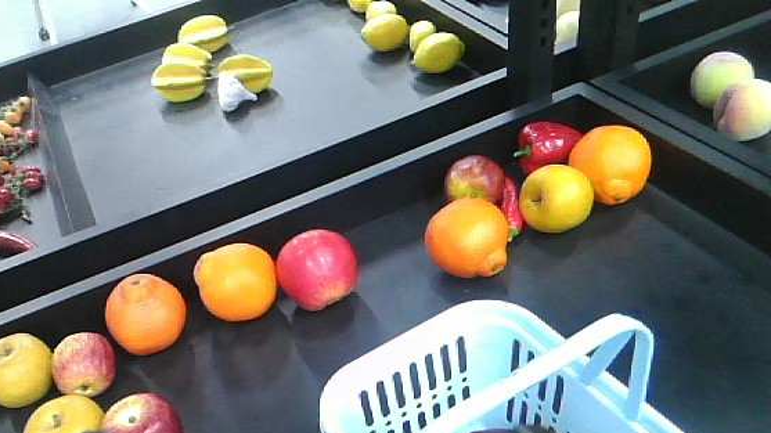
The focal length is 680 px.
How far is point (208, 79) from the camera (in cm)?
124.8
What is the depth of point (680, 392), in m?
0.645
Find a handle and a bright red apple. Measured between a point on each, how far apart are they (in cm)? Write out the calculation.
Handle: at (602, 338), depth ≈ 40.1 cm
Bright red apple: at (317, 263), depth ≈ 75.5 cm
Gap in the image plane ≈ 17.5 cm
Depth gap = 75.5 - 40.1 = 35.4 cm
Straight-line distance = sqrt(gap in the image plane^2 + depth gap^2) = sqrt(17.5^2 + 35.4^2) = 39.5 cm
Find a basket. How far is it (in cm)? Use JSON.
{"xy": [483, 365], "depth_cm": 60.2}
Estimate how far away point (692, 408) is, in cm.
63.0
